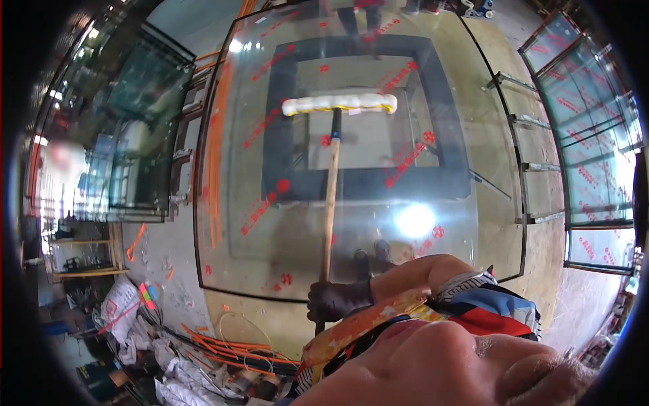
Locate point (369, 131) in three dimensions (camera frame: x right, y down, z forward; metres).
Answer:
(0.195, -0.361, 1.046)

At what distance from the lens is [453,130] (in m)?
0.588

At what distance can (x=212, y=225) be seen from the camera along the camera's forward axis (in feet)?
4.558

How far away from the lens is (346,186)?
68.7 centimetres

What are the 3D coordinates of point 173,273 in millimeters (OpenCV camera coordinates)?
(-1508, 692, 1434)

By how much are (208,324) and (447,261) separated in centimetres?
188.6

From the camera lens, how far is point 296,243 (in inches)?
48.92

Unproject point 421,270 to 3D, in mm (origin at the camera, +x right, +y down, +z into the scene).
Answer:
(167, 133, 351)

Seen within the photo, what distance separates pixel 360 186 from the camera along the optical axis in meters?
0.660

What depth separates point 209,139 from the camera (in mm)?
1434

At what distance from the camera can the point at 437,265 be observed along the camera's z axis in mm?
337

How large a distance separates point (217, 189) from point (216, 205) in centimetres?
12.6

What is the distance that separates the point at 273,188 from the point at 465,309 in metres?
0.615

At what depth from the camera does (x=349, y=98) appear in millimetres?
586

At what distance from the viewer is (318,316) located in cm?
41.2

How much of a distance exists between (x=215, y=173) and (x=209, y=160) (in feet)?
0.404
